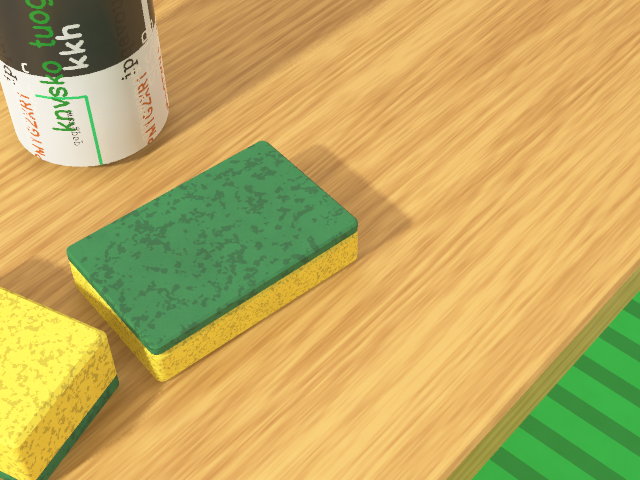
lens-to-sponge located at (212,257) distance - 43.5 cm.
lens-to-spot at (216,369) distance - 42.8 cm.
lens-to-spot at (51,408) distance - 38.0 cm.
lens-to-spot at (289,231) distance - 44.3 cm.
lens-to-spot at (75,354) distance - 39.2 cm.
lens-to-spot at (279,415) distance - 41.3 cm.
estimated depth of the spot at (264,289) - 42.9 cm.
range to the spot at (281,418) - 41.2 cm.
